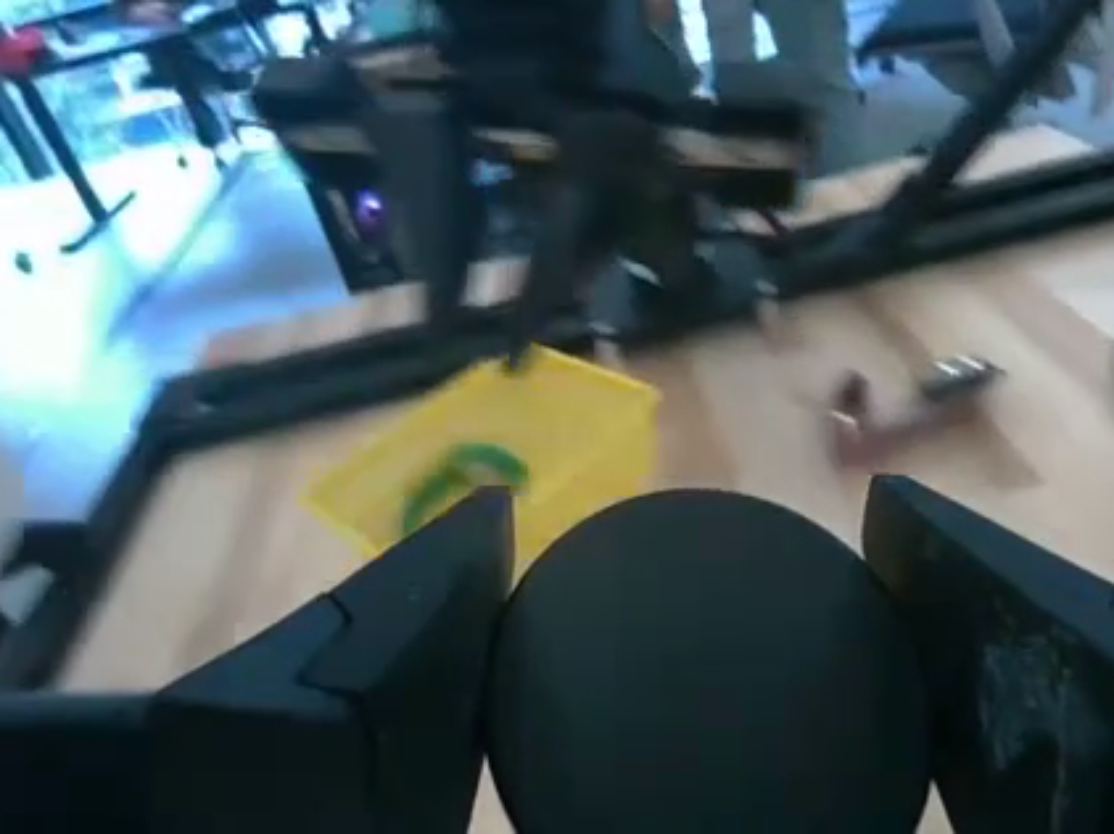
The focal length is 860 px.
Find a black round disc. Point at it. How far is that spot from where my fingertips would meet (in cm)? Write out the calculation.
Where the fingertips would meet: pixel (699, 516), depth ~ 11.0 cm
Black round disc: pixel (706, 705), depth ~ 8.1 cm
Forward = object depth - fingertip depth = 8.1 - 11.0 = -2.9 cm
Right of the fingertips ~ -0.2 cm
Down from the fingertips ~ 1.3 cm
Total distance = sqrt(forward**2 + right**2 + down**2) = sqrt((-2.9)**2 + (-0.2)**2 + 1.3**2) = 3.2 cm
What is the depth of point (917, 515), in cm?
9.2
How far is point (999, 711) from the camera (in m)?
0.076
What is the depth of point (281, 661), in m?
0.062
